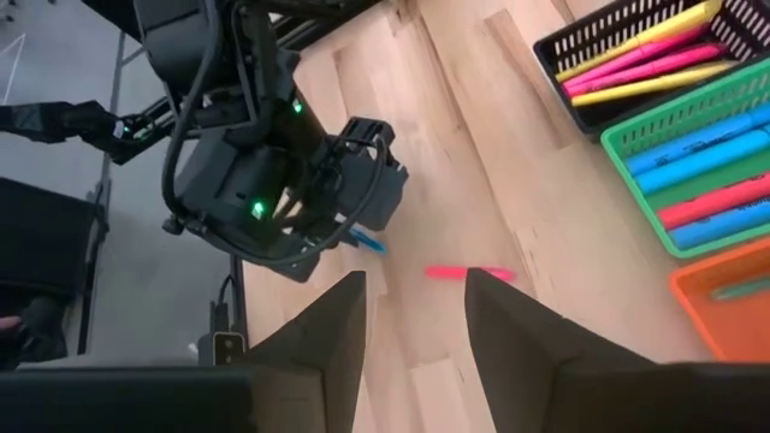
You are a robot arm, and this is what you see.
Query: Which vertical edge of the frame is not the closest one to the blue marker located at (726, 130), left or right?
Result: left
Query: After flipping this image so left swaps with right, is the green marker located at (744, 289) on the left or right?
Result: left
